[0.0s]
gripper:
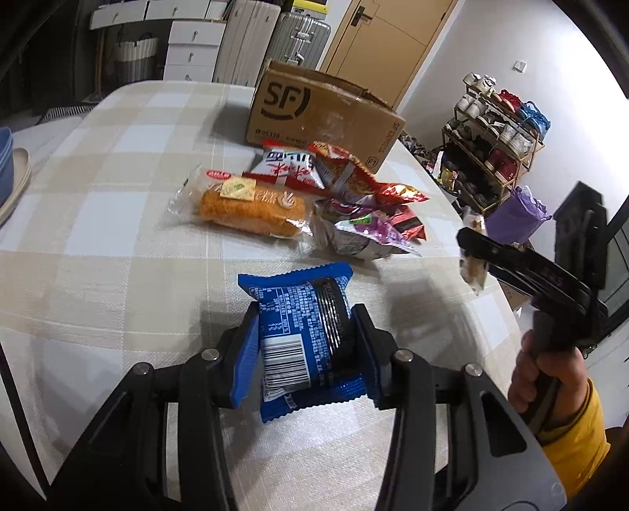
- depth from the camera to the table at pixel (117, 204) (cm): 19.4
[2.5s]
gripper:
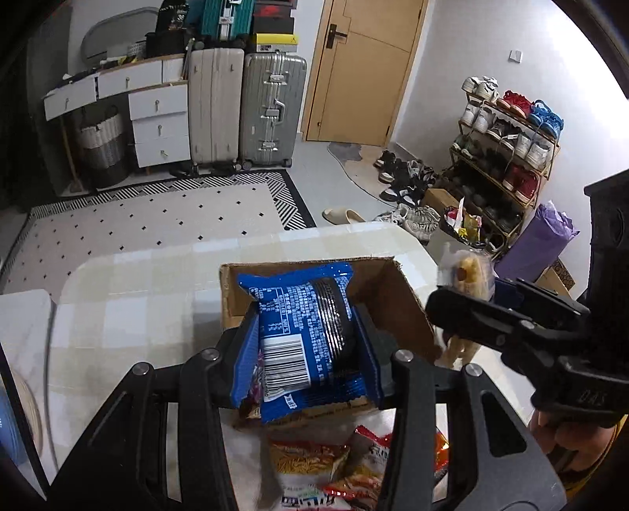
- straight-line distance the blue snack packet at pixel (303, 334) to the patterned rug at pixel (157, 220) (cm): 144.1
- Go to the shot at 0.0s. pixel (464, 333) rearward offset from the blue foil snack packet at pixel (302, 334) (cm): 11.8
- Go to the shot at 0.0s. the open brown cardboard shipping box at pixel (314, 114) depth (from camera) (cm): 27.9
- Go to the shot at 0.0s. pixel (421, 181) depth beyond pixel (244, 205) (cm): 25.8
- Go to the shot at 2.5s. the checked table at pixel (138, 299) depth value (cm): 32.6
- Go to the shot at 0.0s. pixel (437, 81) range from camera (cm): 209.3
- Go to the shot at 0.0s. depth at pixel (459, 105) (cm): 154.5
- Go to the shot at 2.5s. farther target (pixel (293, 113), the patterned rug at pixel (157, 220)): pixel (293, 113)
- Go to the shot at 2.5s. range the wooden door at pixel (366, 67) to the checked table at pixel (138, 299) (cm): 270.4
